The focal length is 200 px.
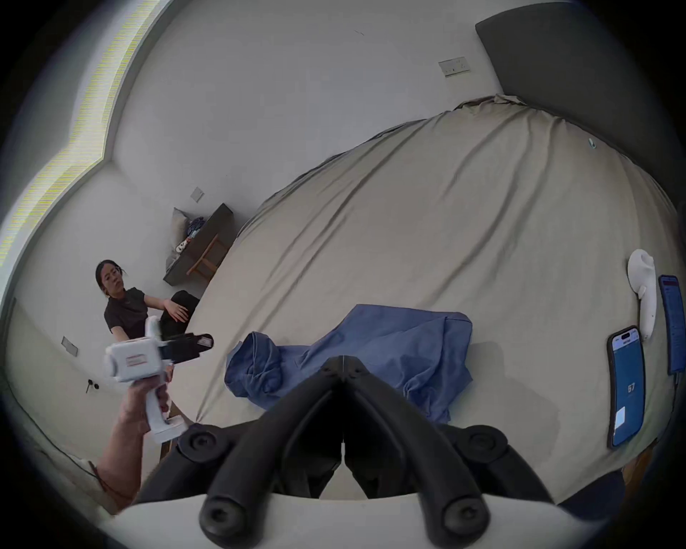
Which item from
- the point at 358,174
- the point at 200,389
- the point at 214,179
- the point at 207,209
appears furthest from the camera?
the point at 207,209

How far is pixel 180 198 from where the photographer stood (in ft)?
4.97

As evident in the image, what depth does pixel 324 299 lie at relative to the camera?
418 millimetres

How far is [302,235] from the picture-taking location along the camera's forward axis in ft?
2.20

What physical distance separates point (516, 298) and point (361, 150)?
1092mm

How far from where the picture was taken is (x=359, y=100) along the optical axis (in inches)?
34.90

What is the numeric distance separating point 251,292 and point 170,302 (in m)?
0.78

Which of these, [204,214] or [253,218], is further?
[204,214]

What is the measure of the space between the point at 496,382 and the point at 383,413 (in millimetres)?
217

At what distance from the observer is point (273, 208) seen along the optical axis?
1.19 m

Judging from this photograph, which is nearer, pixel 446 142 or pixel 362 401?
pixel 362 401

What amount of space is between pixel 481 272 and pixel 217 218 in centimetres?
186.4

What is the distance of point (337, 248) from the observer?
50.4cm

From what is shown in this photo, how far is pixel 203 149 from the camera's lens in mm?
1141

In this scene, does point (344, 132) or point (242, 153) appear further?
point (242, 153)

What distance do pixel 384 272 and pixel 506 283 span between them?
0.21 meters

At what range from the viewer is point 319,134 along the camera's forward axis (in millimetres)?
1079

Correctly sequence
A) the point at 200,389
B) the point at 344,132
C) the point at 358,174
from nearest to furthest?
1. the point at 200,389
2. the point at 358,174
3. the point at 344,132

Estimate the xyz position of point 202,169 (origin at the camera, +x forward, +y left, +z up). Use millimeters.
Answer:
(1284, 1172, 885)

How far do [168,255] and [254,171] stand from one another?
148.1 cm

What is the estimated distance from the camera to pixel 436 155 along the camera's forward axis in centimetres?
54.4

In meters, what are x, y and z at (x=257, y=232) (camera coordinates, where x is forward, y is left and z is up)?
(1.036, 0.467, 0.231)

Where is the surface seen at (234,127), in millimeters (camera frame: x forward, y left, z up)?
(1027, 749, 1023)
